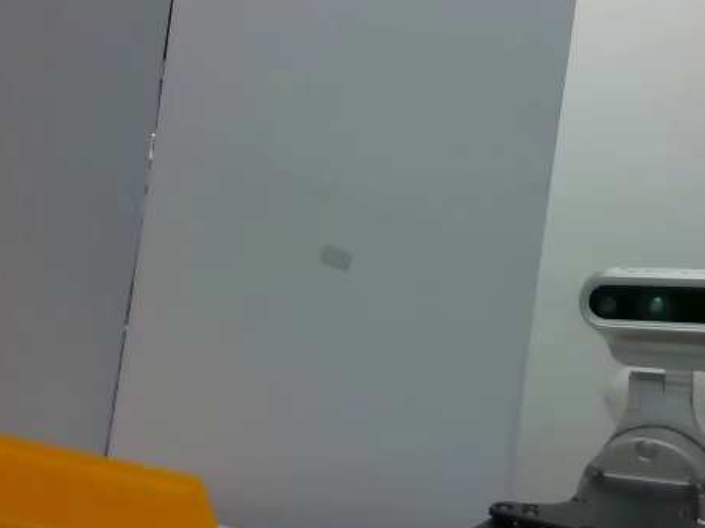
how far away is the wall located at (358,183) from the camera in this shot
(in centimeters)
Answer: 93.8 centimeters
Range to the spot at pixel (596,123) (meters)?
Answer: 2.221 meters
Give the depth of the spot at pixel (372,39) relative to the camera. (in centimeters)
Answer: 93.9 centimeters
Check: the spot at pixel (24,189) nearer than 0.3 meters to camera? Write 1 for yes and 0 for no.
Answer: 0
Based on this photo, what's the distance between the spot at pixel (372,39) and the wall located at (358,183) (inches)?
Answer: 5.6 inches
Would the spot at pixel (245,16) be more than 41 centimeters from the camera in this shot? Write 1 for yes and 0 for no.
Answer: 1
